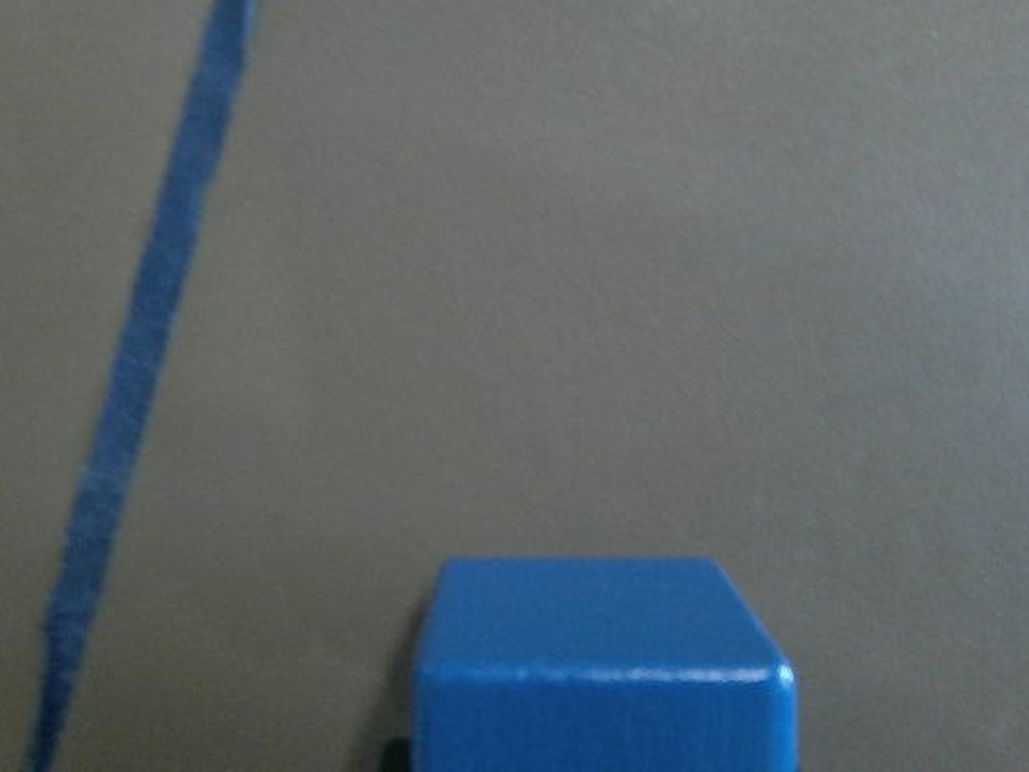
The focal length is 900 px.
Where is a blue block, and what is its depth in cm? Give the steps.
Pixel: (558, 663)
Endpoints: (418, 665), (788, 665)
Apparent size = 788 - 418 = 370 px
Physical size ~ 5.3 cm
Distance = focal length * physical size / apparent size = 900 * 5.3 / 370 = 12.9 cm
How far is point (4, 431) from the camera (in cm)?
18.1
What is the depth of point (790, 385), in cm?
18.1
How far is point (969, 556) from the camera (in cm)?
18.0
